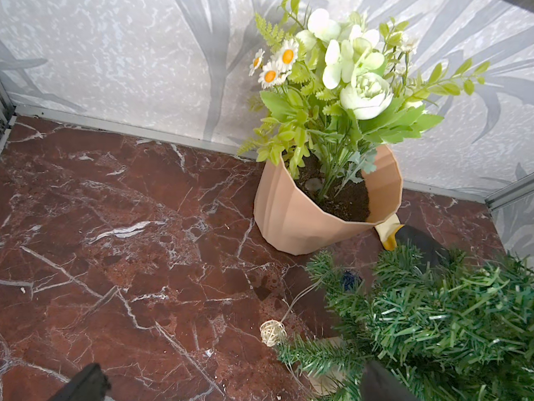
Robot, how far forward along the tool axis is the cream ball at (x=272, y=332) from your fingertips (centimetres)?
18.7cm ahead.

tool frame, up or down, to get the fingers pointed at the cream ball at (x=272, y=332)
It's down in the gripper's frame.

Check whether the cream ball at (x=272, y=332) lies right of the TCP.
Yes

